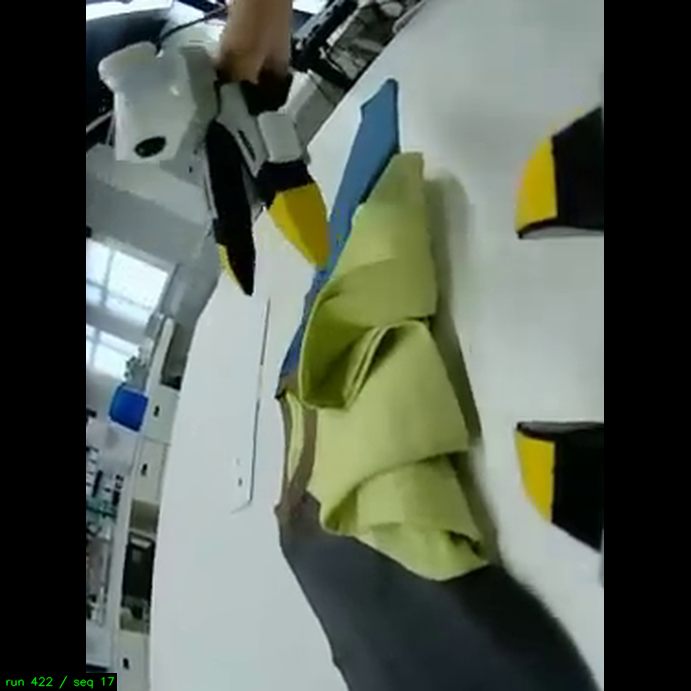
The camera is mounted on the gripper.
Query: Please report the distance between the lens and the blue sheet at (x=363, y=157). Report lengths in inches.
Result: 17.8 inches
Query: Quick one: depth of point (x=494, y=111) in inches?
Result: 9.9 inches
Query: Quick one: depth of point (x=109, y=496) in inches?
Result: 181.5 inches
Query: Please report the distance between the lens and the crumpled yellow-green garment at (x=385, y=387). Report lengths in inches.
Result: 7.9 inches
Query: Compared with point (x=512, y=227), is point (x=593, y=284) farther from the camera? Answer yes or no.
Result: no
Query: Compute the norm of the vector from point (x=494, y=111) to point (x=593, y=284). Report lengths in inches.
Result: 7.5 inches
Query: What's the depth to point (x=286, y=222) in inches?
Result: 7.9 inches
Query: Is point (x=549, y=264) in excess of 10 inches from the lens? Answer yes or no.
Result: no
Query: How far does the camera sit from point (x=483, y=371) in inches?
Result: 7.5 inches
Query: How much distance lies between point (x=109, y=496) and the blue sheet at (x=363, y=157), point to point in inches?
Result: 234.4 inches
